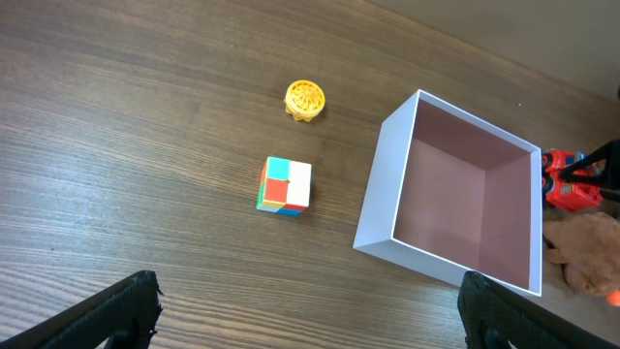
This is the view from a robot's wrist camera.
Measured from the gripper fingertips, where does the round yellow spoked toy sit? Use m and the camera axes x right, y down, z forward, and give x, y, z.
(-0.006, -0.131, 0.312)
